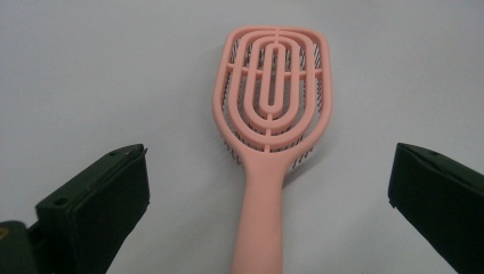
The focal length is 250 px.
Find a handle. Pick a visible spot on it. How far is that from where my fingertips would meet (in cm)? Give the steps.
Where the fingertips would meet: at (263, 153), depth: about 11.4 cm
Handle: at (257, 251), depth: about 11.5 cm
Ahead = object depth - fingertip depth = 11.5 - 11.4 = 0.1 cm
Right of the fingertips: about -0.3 cm
Down from the fingertips: about 4.6 cm
Straight-line distance = sqrt(ahead^2 + right^2 + down^2) = sqrt(0.1^2 + (-0.3)^2 + 4.6^2) = 4.6 cm
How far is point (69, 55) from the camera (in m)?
0.207
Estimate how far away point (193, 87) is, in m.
0.197
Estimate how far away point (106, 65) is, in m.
0.203
